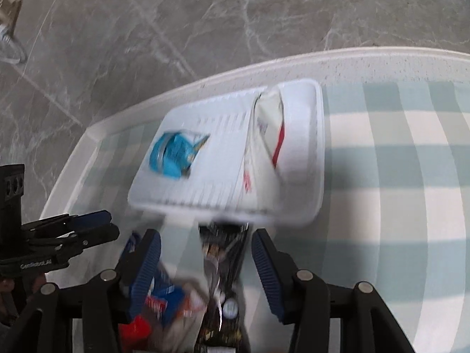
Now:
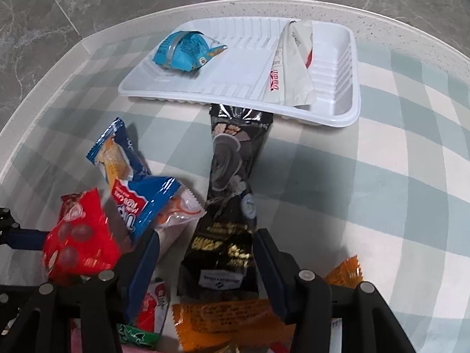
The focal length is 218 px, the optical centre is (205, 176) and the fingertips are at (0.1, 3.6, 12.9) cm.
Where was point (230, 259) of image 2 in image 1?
[223, 341]
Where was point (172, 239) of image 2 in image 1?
[188, 326]
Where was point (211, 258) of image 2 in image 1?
[212, 340]
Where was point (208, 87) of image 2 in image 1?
[198, 190]
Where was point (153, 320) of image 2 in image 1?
out of view
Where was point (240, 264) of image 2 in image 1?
[232, 343]
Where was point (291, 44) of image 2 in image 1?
[256, 137]
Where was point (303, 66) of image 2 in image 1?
[268, 162]
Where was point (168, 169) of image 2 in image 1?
[180, 271]
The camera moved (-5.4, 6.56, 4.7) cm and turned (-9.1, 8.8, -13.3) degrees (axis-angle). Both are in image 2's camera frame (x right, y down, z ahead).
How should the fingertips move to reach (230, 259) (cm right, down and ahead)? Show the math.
Same point in image 1: (223, 341)
Lens distortion: large, but it mostly cancels out here
Corrected for the turn = (223, 341) rotated by (9.1, -8.8, 13.3) degrees = (158, 290)
Parallax in x = 158 - 230 = -72 px
Pixels from centre = 158 - 205 = -47 px
Depth = (focal length * move right - pixels from centre * move ahead) / parallax = (218 * (-5.4) - (-47) * 4.7) / (-72) = (-1177.2 - (-220.9)) / (-72) = -956.3 / (-72) = 13.3 cm
Right of the camera ~ 1.6 cm
Down from the camera ~ 5.3 cm
Offset = (right, down, depth) - fingertips = (1.6, 5.3, 13.3) - (0.1, 3.6, 12.9) = (1.5, 1.7, 0.4) cm
Would closing now pinch that exact spot? maybe
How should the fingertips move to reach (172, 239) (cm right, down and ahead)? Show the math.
Same point in image 1: (188, 326)
Lens distortion: too large to triangulate
Estimated depth ~ 15.3 cm
Right of the camera ~ -2.4 cm
Down from the camera ~ 4.6 cm
Offset = (right, down, depth) - fingertips = (-2.4, 4.6, 15.3) - (0.1, 3.6, 12.9) = (-2.5, 1.0, 2.4) cm
Would closing now pinch that exact spot? no
